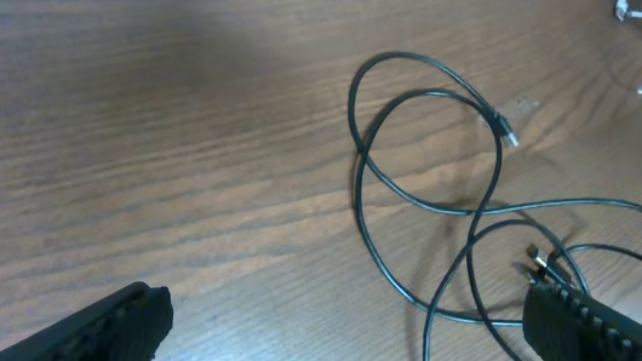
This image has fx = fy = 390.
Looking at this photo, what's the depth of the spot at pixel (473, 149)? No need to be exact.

About 34 cm

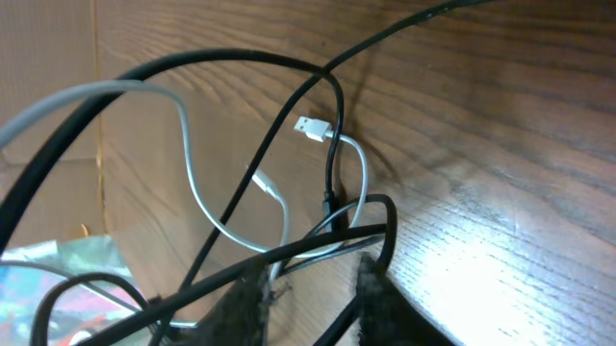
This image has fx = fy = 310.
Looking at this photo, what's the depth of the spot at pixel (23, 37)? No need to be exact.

About 59 cm

